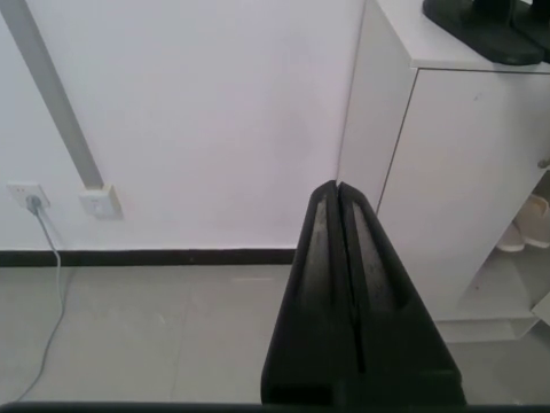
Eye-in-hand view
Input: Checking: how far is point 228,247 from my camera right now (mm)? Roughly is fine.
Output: 1184
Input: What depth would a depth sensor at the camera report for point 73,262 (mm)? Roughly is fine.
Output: 1214
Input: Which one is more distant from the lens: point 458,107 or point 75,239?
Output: point 75,239
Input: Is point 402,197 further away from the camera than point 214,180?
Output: no
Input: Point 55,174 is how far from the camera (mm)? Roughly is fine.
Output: 969
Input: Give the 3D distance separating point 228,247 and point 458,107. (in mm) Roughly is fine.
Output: 846
